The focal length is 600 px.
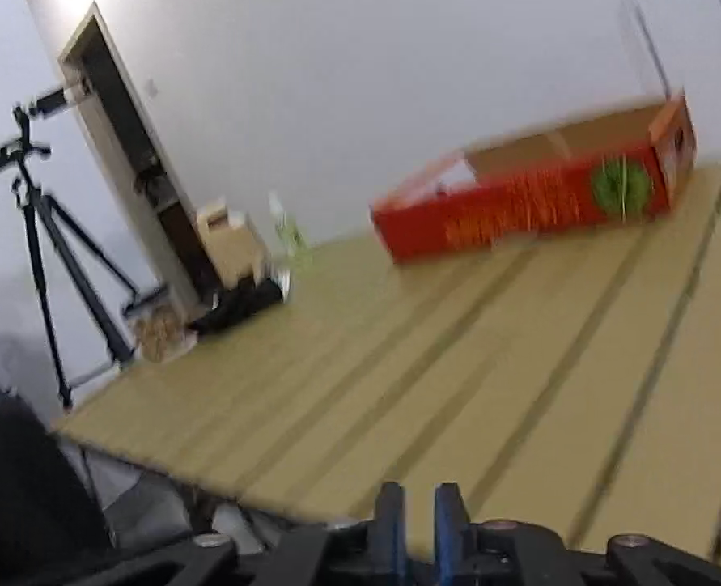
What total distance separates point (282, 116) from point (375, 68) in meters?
0.587

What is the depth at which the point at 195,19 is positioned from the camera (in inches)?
102.15

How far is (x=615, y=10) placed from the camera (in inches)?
57.96

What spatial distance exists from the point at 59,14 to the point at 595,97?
348.7 centimetres

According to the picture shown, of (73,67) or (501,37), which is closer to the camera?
(501,37)

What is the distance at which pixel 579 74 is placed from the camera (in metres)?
1.644

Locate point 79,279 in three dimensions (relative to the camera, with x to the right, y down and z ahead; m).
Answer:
(-0.615, -0.041, 1.217)

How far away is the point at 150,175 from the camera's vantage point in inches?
151.10

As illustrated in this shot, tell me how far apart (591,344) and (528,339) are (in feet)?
0.172

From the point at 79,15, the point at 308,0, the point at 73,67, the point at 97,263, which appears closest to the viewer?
the point at 97,263

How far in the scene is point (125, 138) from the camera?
12.418ft

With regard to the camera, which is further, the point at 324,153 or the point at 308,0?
the point at 324,153

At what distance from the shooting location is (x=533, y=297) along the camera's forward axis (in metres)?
0.447

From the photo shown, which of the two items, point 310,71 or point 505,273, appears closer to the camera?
point 505,273

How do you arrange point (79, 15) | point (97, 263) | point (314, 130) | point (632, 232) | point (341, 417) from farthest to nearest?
point (79, 15)
point (314, 130)
point (97, 263)
point (632, 232)
point (341, 417)

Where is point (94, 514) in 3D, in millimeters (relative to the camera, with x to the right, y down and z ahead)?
(-563, 442, 1103)

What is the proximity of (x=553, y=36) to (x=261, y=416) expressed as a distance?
1592 mm

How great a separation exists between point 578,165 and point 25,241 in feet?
4.674

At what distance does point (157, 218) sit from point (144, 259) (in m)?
2.567

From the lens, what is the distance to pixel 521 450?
286 millimetres

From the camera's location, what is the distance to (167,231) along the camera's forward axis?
13.337 ft

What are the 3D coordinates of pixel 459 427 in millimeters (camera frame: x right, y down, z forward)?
(55, 76, 331)

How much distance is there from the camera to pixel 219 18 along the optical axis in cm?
249.1
